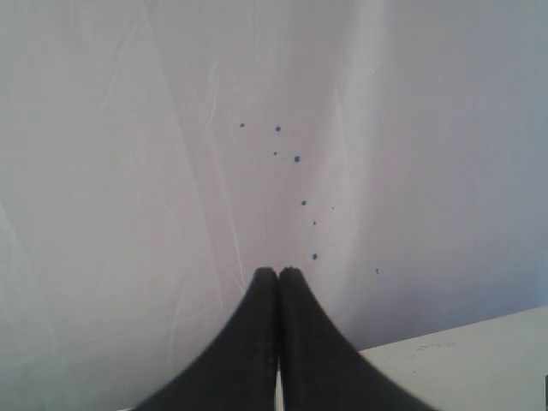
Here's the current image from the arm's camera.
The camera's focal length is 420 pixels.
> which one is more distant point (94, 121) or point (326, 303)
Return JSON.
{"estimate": "point (326, 303)"}
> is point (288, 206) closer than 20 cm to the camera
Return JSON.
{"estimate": false}
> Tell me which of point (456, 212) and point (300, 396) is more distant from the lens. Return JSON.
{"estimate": "point (456, 212)"}
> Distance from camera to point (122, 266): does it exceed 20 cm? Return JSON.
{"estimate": true}
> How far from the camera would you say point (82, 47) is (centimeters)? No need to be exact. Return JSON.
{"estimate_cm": 35}
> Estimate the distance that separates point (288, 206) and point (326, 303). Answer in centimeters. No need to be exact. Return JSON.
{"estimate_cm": 13}
